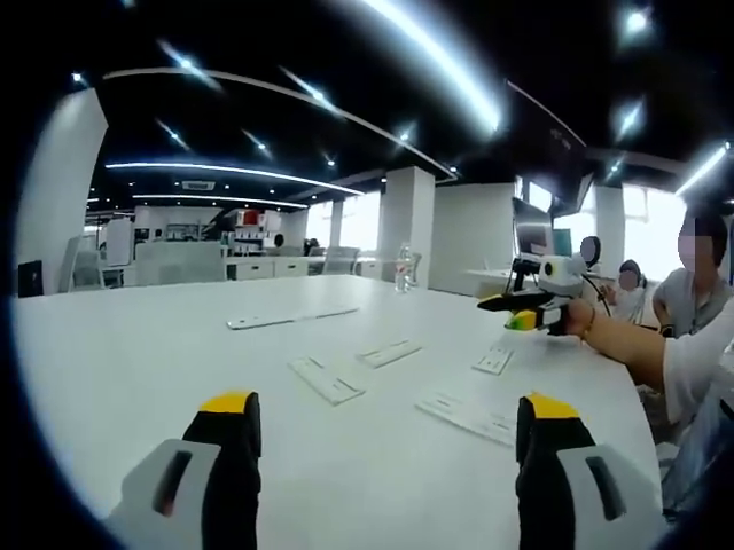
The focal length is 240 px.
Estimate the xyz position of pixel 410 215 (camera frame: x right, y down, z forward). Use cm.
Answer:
(48.3, -120.1, 424.1)

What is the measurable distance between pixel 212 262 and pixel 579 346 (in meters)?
1.335

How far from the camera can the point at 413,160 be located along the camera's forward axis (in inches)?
161.28

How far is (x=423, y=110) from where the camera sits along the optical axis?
2478 millimetres

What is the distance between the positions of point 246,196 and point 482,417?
22.735ft

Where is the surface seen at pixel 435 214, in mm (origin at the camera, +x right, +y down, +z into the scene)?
(1172, -1528, 5235)

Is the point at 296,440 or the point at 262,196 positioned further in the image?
the point at 262,196

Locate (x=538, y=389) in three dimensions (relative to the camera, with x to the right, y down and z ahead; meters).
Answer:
(0.184, 0.126, 0.224)

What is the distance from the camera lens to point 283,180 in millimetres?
5179

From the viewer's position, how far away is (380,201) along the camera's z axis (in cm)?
558.4

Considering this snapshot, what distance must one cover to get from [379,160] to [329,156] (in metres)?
0.944

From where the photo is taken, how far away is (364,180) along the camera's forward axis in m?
5.198

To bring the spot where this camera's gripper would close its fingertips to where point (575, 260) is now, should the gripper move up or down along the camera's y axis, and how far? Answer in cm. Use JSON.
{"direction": "up", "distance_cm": 8.7}

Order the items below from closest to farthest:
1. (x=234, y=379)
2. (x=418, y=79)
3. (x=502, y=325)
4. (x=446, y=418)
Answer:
(x=446, y=418)
(x=234, y=379)
(x=502, y=325)
(x=418, y=79)

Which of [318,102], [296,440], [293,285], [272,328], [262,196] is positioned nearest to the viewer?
[296,440]

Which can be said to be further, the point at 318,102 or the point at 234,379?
the point at 318,102

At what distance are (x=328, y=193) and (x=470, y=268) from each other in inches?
160.23

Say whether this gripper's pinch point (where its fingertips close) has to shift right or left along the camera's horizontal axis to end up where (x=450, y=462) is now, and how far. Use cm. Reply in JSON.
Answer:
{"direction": "right", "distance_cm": 5.1}

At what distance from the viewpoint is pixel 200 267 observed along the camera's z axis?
881mm

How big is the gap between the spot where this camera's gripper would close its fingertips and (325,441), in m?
0.088

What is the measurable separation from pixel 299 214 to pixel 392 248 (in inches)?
131.01

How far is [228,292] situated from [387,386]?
24.38 inches

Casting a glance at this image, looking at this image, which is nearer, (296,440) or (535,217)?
(296,440)

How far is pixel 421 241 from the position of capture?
4.430 metres

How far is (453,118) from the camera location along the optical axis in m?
2.561

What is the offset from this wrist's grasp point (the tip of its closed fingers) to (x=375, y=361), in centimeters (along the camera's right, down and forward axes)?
(-0.7, 5.2, 17.9)

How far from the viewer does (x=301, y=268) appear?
246.1cm
